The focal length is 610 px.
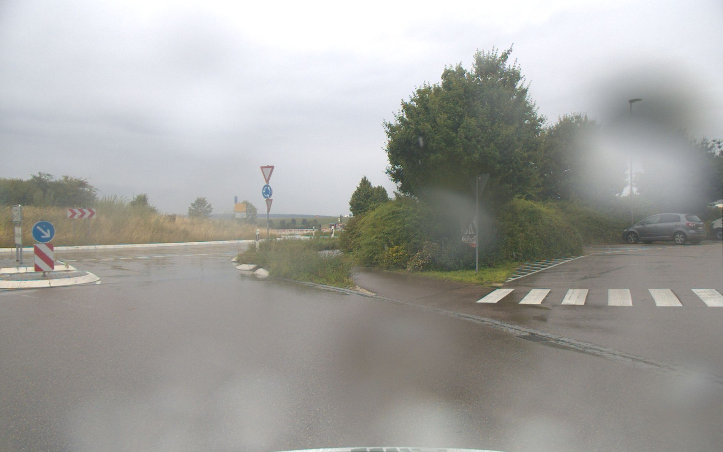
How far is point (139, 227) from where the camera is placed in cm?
3791

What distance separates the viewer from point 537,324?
30.0ft

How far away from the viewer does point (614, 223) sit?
34675 mm

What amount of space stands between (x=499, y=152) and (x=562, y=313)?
719 cm

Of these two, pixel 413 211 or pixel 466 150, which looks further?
pixel 413 211

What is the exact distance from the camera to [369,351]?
24.7 ft

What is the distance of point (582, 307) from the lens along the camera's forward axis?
1065 cm

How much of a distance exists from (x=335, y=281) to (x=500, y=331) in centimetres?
798

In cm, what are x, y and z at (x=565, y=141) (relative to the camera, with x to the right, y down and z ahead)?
(1173, -458, 3599)

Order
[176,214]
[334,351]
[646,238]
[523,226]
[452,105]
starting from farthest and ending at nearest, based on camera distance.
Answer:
[176,214] → [646,238] → [523,226] → [452,105] → [334,351]

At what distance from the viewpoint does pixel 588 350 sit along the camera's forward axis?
7438mm

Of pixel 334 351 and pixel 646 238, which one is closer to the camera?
pixel 334 351

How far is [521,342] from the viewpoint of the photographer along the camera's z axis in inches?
316

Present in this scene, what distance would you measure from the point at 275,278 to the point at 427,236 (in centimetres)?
564

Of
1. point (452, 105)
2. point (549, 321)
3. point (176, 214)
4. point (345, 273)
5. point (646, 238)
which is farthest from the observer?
point (176, 214)

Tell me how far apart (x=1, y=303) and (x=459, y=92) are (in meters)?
14.0

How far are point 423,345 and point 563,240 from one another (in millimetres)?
15775

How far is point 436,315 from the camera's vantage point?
10.5 m

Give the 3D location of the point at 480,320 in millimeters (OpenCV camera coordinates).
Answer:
(1836, 1518, 9887)

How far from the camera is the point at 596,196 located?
36002 millimetres

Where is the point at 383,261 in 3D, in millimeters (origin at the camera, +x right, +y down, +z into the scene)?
(577, 1373, 22075)

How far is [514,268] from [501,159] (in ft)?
10.5

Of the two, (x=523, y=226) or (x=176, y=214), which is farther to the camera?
(x=176, y=214)
